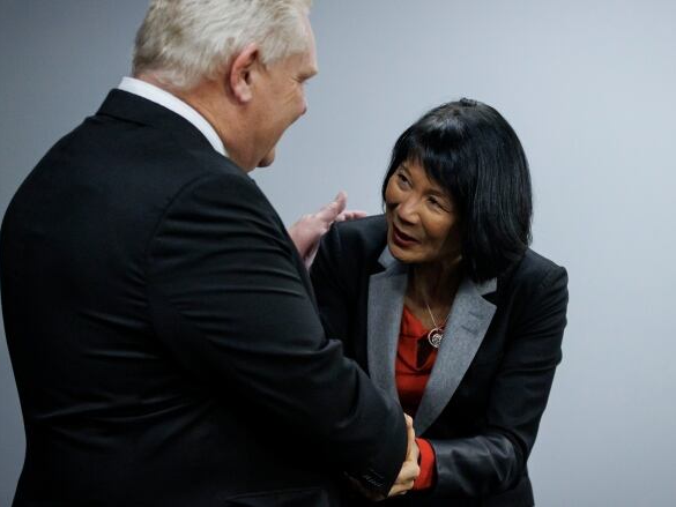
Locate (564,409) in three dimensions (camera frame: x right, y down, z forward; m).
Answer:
(0.62, 0.42, 2.58)

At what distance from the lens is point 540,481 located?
8.59 ft

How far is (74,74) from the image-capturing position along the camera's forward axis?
2613 mm

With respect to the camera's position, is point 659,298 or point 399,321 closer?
point 399,321

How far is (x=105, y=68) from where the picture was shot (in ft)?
8.54

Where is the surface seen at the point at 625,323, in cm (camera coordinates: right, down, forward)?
(77, 19, 252)

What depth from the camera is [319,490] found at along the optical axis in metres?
1.17

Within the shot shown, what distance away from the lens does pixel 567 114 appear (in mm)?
2461

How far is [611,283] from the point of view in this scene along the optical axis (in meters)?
2.51

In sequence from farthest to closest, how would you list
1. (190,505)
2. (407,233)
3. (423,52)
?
(423,52)
(407,233)
(190,505)

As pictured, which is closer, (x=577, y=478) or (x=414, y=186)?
(x=414, y=186)

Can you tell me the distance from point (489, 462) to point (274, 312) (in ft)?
2.22

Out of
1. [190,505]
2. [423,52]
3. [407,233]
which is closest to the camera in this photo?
[190,505]

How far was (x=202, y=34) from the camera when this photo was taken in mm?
1091

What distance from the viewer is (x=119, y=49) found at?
102 inches

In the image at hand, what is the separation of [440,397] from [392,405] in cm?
46

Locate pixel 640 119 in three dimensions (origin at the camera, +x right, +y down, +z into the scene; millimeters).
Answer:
(783, -347, 2447)

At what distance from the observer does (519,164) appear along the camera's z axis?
63.9 inches

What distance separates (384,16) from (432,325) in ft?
3.51

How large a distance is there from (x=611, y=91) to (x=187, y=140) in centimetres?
166

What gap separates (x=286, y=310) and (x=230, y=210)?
4.8 inches

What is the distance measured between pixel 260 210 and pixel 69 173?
22 centimetres

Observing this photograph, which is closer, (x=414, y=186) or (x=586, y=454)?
(x=414, y=186)
